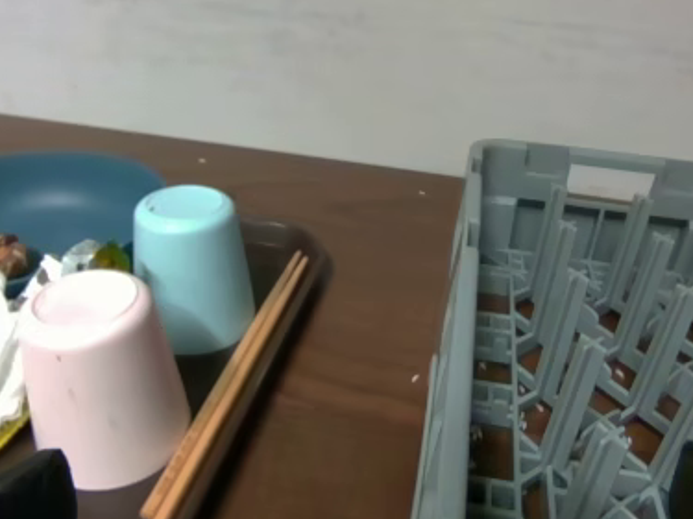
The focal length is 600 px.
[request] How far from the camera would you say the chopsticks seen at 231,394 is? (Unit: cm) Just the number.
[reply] 32.0
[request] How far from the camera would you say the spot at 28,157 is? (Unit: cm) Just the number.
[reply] 48.5
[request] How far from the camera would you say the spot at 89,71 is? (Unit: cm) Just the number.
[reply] 65.7
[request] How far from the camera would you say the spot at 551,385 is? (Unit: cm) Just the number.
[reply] 35.2
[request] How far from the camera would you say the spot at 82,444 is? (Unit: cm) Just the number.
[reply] 26.8
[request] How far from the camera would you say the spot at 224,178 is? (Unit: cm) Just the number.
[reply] 58.7
